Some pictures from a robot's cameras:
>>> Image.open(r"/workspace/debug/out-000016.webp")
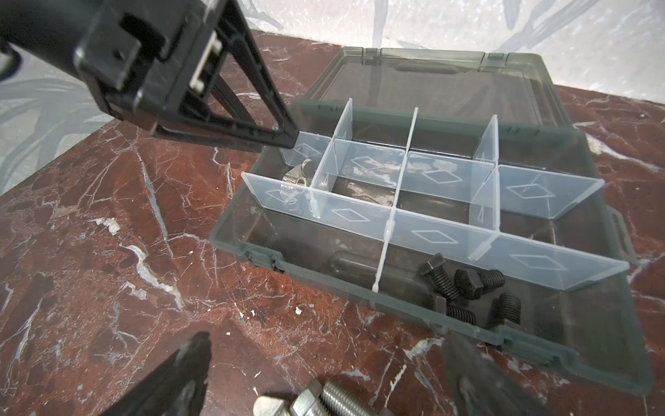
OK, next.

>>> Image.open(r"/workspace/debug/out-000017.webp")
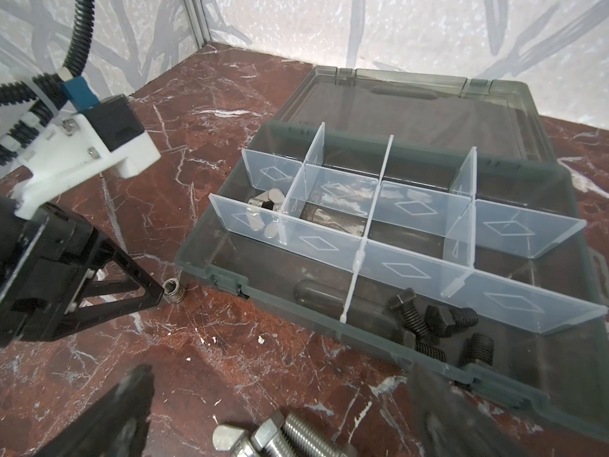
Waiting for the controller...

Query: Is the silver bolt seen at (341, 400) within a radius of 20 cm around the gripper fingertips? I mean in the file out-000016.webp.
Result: yes
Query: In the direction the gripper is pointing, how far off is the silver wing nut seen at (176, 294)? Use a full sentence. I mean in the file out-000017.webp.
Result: The forward offset of the silver wing nut seen at (176, 294) from the gripper's fingertips along the tool axis is 13.4 cm.
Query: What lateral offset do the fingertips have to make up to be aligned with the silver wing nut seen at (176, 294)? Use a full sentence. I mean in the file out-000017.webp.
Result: The lateral move that lines the hand up with the silver wing nut seen at (176, 294) is 9.5 cm to the left.
